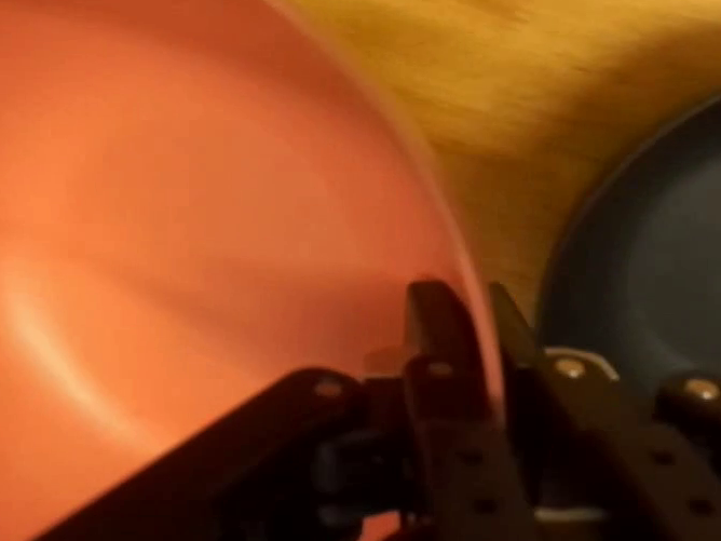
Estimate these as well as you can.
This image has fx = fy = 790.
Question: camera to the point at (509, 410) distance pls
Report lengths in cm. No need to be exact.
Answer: 14 cm.

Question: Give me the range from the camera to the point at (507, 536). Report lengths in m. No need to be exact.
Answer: 0.08 m.

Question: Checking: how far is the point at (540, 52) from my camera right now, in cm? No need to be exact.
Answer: 28 cm.

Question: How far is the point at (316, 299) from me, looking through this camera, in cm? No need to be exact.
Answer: 21 cm.

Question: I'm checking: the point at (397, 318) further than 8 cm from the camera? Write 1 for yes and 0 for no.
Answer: 1

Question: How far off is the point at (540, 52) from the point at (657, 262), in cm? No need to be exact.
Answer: 9 cm.

